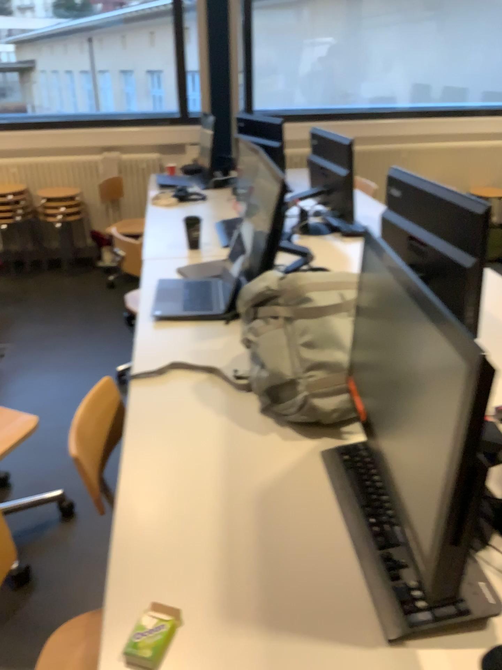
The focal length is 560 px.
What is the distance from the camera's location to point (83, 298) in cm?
408

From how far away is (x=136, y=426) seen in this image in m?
1.33

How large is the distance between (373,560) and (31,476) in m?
1.77

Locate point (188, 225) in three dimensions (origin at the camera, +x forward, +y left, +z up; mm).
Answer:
(2666, 292, 485)

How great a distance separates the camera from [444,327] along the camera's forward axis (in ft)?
2.52

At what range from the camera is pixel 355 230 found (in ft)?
8.70

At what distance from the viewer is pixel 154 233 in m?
2.81

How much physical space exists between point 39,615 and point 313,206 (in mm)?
2407

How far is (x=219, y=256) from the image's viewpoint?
2.57m

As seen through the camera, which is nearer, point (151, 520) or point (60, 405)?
point (151, 520)

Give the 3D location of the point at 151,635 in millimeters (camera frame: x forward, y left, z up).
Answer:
(825, 144, -451)

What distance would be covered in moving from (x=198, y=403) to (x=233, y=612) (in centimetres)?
61

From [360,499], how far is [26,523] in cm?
137

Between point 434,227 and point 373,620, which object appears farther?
point 434,227

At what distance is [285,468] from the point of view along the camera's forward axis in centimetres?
119

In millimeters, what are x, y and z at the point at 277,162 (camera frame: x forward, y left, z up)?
(3926, -190, 1152)

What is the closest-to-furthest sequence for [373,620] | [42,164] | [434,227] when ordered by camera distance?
[373,620] → [434,227] → [42,164]

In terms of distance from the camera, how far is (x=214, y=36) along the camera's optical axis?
430 centimetres

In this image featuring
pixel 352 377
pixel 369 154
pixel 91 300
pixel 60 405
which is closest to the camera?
pixel 352 377

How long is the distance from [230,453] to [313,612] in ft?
1.40

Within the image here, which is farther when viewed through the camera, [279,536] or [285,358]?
[285,358]

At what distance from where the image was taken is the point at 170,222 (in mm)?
2922

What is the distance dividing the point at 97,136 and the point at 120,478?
13.0ft
